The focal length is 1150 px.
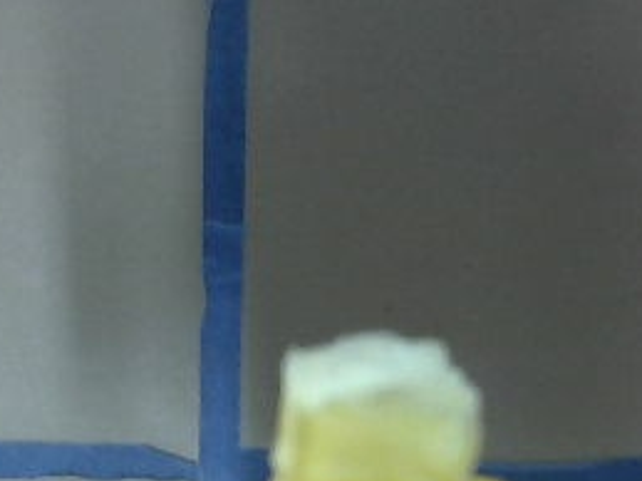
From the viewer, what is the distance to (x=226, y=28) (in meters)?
0.27

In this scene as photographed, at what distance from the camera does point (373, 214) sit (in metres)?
0.28

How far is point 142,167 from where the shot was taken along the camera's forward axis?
276 millimetres

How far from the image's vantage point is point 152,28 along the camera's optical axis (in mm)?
274

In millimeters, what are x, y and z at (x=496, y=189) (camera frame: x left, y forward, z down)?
(-42, 281, -12)

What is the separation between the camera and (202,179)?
27.7 centimetres

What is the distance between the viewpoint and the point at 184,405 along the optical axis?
0.28m

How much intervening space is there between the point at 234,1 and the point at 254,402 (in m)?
0.10

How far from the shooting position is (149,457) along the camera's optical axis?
28.2 cm

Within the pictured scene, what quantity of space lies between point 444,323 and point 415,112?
51 mm

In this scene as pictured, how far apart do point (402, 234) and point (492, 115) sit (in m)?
0.04

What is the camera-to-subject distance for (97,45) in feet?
0.90

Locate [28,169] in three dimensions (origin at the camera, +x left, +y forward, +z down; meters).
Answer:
(0.070, 0.275, -0.017)

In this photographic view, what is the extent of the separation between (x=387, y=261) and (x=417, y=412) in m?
0.16

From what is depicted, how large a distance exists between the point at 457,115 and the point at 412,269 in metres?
0.04

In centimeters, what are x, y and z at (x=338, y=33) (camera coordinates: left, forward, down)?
(-0.4, 27.6, -4.8)

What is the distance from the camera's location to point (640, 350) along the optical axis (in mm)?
286

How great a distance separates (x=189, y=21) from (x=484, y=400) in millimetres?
116
